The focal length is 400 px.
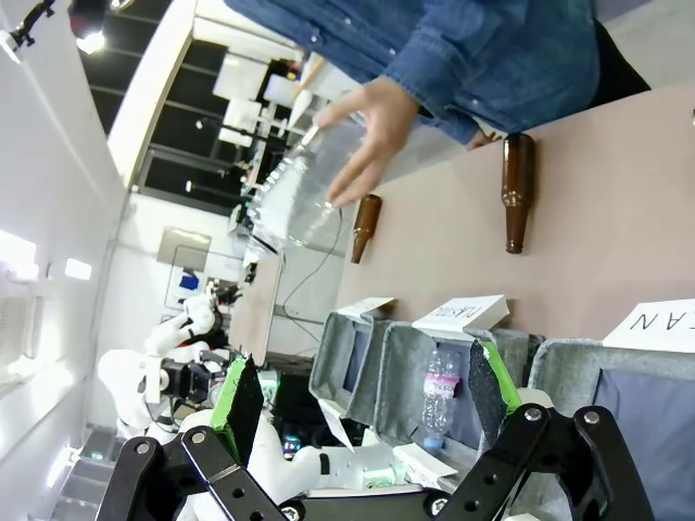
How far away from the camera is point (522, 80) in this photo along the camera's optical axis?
477 millimetres

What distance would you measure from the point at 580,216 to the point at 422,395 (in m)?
0.39

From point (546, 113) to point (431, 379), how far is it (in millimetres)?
468

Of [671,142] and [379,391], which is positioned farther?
[379,391]

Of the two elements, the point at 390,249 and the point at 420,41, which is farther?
the point at 390,249

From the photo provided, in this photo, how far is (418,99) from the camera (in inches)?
15.11

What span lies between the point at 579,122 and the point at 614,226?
0.523ft

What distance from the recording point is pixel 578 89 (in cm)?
47.4

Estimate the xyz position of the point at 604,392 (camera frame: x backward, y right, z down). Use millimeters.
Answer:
(-364, 298, 136)

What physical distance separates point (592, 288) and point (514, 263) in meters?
0.14

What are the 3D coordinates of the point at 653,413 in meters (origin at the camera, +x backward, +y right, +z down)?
(-0.298, 0.323, 0.145)

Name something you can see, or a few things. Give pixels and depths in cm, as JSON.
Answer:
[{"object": "CAN sign", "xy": [651, 323], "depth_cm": 28.5}]

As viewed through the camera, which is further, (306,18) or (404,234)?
(404,234)

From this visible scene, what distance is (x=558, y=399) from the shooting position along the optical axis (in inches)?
15.02

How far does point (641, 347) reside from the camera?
0.27 m

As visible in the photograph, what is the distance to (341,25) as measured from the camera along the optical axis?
473 mm

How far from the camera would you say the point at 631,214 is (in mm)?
366

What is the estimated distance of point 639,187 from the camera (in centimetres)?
35.6
